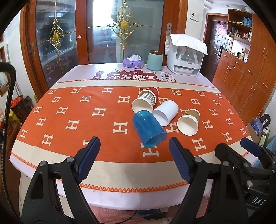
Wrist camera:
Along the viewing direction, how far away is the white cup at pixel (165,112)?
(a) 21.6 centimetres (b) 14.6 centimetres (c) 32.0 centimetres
(c) 32.0 centimetres
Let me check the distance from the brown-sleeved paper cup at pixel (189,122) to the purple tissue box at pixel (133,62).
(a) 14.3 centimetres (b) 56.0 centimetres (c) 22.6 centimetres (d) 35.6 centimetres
(b) 56.0 centimetres
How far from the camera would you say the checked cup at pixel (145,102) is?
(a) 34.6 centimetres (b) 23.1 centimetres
(a) 34.6 centimetres
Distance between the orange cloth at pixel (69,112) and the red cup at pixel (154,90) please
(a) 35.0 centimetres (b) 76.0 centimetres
(a) 35.0 centimetres
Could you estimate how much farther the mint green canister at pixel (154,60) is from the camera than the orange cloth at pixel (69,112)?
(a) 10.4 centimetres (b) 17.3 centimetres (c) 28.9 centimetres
(c) 28.9 centimetres
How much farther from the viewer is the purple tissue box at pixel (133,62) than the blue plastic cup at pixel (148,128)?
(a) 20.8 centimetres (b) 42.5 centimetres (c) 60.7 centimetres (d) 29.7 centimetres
(b) 42.5 centimetres
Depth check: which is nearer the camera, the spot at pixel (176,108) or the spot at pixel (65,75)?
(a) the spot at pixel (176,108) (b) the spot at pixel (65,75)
(a) the spot at pixel (176,108)
